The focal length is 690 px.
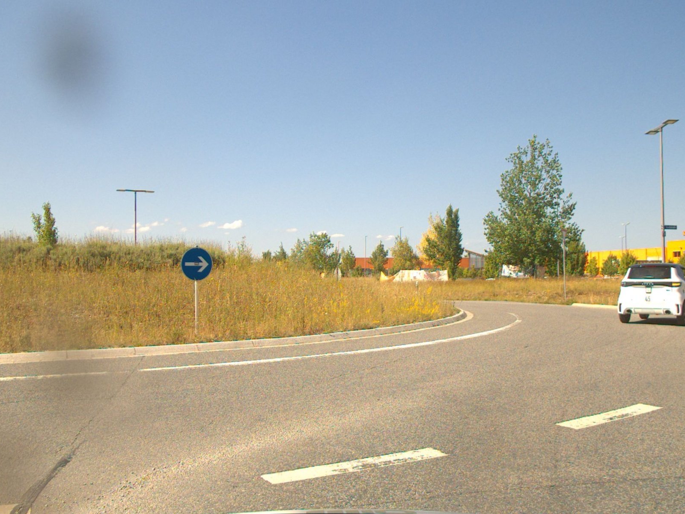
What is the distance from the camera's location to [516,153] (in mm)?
52114

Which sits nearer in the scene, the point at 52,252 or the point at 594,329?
the point at 594,329

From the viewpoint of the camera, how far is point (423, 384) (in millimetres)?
8176

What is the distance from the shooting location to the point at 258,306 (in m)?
15.1

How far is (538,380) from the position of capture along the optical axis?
8446 mm

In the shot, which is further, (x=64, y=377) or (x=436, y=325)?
(x=436, y=325)

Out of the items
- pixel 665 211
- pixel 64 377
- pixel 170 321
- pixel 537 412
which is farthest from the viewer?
pixel 665 211

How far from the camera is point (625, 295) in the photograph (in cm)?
1717

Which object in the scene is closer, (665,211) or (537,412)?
(537,412)

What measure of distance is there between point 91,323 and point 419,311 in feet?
24.1

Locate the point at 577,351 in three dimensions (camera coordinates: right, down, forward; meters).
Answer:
(3.77, 1.45, 11.19)

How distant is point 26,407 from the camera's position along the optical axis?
696cm

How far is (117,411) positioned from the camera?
6.83 metres

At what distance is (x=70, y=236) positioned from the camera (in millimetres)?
21886

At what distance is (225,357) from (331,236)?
216ft

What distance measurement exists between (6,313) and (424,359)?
8017 millimetres

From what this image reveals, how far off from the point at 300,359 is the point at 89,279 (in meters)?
7.66

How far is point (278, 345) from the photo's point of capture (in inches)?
464

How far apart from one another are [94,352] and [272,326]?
336 cm

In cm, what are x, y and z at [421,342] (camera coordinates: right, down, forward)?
(141, 146, 1242)

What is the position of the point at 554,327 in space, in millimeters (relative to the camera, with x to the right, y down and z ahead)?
(4726, 1505, 15555)

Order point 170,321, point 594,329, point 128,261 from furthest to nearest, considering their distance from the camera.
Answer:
point 128,261, point 594,329, point 170,321

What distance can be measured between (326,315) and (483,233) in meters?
40.7
